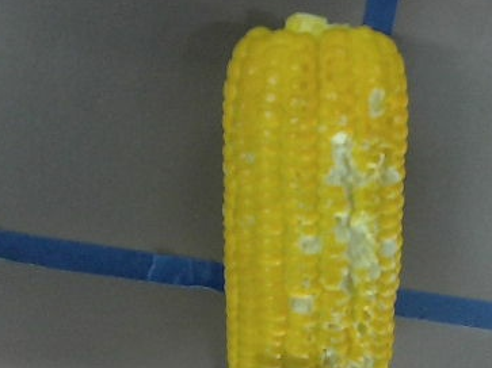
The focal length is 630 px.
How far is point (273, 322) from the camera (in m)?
0.170
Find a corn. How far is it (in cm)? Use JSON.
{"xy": [316, 102], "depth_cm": 16.3}
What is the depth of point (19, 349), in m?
0.203
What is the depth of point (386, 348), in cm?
17.7
